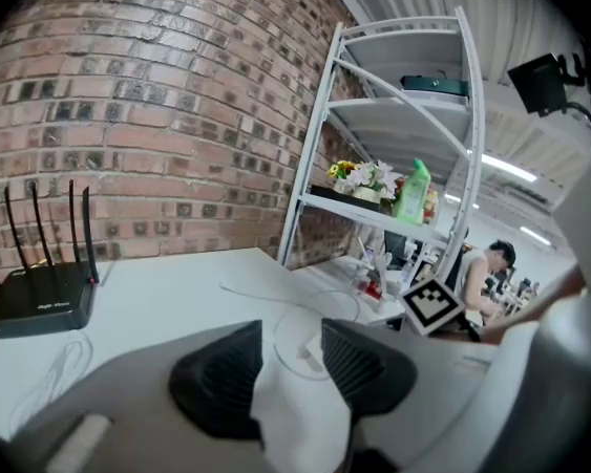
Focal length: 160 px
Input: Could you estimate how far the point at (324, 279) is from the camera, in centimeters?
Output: Approx. 83.4 cm.
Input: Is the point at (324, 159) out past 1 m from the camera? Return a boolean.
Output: False
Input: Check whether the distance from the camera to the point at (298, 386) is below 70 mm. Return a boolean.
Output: False
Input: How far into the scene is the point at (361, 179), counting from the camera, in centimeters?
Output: Approx. 53.6 cm.
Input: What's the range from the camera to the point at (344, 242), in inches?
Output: Approx. 51.6 in.
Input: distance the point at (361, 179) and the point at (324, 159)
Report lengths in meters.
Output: Approx. 0.309 m.
